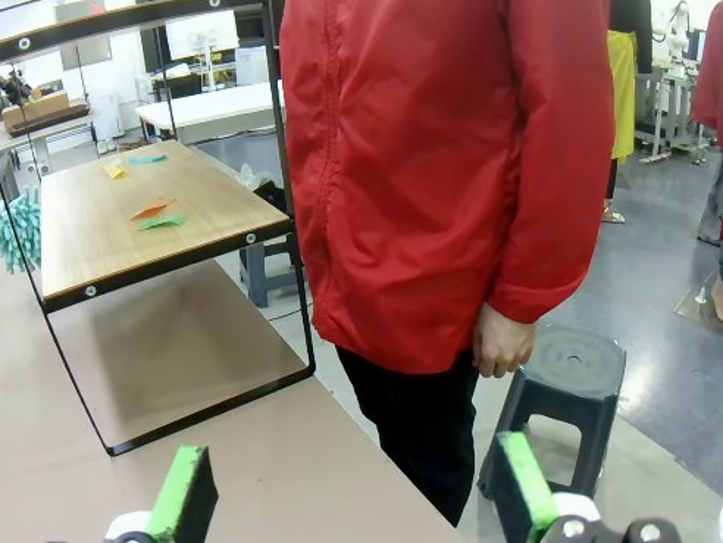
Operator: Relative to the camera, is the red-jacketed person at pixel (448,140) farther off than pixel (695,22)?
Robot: nope
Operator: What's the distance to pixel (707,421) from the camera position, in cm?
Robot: 140.1cm
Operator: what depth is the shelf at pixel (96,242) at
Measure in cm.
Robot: 40.9cm
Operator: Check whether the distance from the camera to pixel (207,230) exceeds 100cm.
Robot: nope
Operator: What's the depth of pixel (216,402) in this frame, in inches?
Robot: 18.0in
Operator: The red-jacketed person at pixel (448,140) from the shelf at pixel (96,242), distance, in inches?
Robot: 13.3in
